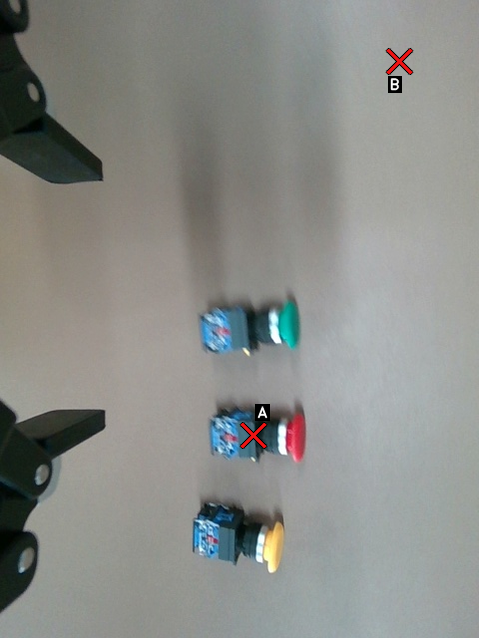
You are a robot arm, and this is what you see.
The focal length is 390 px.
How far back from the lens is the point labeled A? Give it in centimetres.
31.7 centimeters

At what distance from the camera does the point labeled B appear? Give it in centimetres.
28.6 centimeters

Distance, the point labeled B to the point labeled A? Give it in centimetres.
30.9 centimeters

